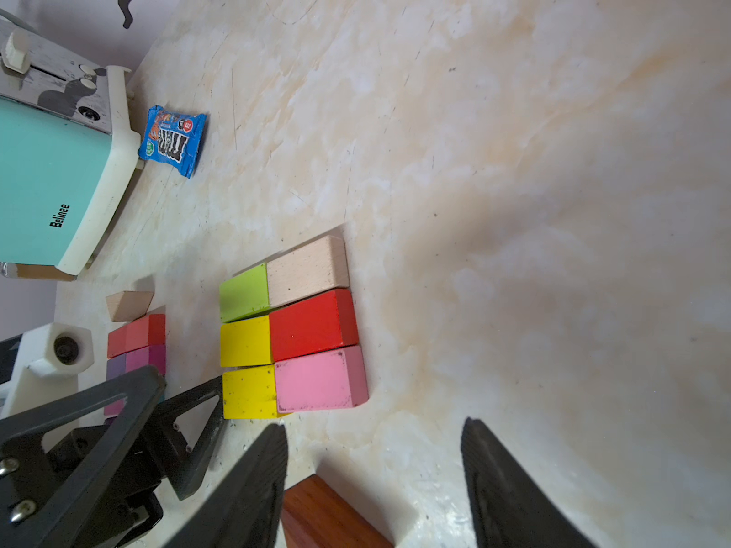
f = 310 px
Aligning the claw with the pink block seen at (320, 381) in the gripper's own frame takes 31mm left and 47mm down.
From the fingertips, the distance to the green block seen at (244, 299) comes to 166mm.
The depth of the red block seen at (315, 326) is 184mm.
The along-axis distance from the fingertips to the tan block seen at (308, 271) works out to 109mm.
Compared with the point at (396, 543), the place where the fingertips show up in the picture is higher.
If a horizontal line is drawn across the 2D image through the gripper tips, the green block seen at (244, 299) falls above it.
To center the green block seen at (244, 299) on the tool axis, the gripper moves 96mm left and 36mm down.
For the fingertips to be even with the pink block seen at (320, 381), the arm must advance 67mm.
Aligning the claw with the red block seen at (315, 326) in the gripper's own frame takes 36mm left and 25mm down.
